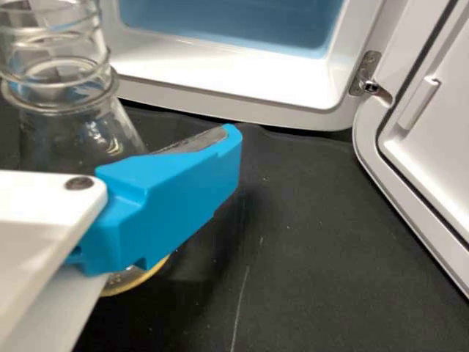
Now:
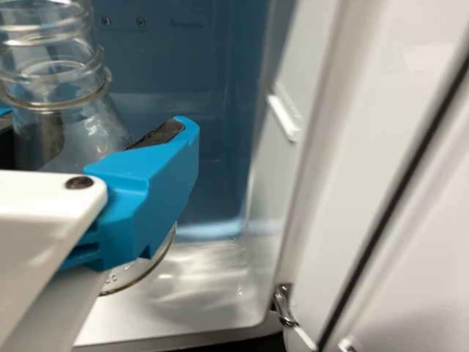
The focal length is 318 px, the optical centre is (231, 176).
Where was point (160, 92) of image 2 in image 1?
out of view
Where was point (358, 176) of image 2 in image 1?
out of view
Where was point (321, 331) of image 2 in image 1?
[405, 76]
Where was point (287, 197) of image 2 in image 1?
out of view
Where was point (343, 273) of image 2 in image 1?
out of view
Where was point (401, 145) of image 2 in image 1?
out of view
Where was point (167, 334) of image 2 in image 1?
[249, 96]
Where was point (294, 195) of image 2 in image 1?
out of view
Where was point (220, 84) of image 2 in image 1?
out of view
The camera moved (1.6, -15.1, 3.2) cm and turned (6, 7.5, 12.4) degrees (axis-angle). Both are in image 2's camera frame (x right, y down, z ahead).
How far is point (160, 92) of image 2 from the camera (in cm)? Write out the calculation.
Same point in image 1: out of view, so can't triangulate
Depth ≈ 33.9 cm
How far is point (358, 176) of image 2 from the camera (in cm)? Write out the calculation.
Same point in image 1: out of view, so can't triangulate
Depth ≈ 13.3 cm
